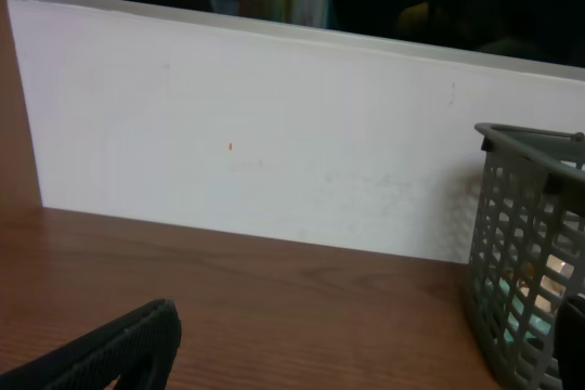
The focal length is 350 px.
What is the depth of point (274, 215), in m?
0.66
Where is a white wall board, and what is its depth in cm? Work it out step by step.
Pixel: (211, 128)
Opposite edges: (326, 243), (353, 46)
Apparent size = sqrt((353 - 326)**2 + (243 - 46)**2) = 199 px
True size ~ 35.5 cm
Distance = focal length * true size / apparent size = 350 * 35.5 / 199 = 62.4 cm
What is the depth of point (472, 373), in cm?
42.6
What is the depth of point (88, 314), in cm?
43.3
